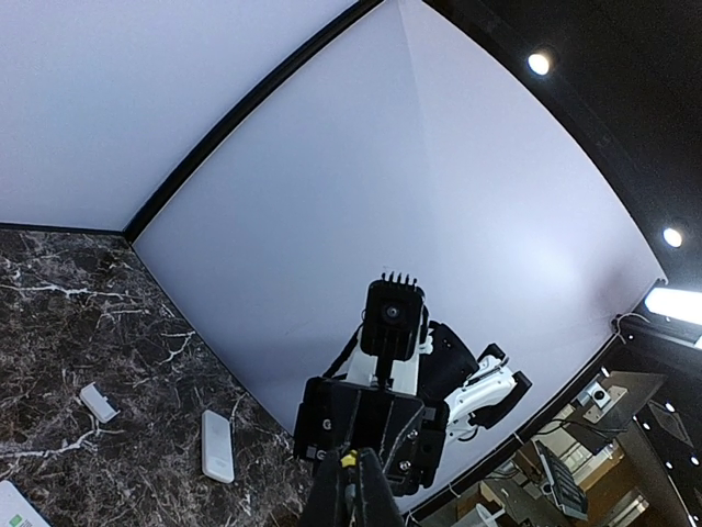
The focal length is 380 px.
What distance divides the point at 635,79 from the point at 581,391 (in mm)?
1988

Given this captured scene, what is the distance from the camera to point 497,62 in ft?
2.467

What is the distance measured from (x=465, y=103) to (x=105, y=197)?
0.821 meters

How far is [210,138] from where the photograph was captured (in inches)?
32.72

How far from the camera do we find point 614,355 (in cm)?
71.9

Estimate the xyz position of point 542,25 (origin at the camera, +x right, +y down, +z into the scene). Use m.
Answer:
(1.291, -1.535, 1.844)

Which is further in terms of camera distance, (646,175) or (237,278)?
(646,175)

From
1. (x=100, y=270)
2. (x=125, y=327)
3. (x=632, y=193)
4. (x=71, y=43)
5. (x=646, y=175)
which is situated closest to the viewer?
(x=71, y=43)

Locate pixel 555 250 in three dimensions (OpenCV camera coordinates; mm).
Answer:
(479, -31, 750)

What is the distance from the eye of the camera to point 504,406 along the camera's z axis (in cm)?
50.8

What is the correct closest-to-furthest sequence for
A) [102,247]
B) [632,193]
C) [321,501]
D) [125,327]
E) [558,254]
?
1. [321,501]
2. [125,327]
3. [102,247]
4. [558,254]
5. [632,193]

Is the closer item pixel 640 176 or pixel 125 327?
pixel 125 327

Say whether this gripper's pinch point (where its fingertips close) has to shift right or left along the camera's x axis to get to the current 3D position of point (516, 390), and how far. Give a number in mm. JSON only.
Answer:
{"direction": "right", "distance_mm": 259}

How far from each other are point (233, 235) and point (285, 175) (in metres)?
0.185

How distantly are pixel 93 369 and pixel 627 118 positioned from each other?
2.771 meters

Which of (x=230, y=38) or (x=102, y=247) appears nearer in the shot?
(x=230, y=38)

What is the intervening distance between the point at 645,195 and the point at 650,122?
58.8cm

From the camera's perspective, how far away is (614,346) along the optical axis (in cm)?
71.9

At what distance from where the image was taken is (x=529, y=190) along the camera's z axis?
75.6 cm

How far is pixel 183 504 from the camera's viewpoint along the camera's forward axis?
40.3 cm

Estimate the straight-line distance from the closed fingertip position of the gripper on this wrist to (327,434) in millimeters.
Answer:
162

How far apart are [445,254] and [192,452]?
2.036 feet

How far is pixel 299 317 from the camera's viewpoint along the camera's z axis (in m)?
0.827

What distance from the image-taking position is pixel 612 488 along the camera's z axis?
158.53 inches

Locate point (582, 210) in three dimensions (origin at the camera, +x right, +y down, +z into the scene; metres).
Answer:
(0.552, -0.125, 0.735)

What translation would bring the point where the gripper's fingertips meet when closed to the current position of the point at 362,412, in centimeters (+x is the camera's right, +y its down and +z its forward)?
(1.0, 3.3, 11.8)

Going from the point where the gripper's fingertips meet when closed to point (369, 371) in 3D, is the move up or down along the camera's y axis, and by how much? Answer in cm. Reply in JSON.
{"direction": "down", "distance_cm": 2.0}
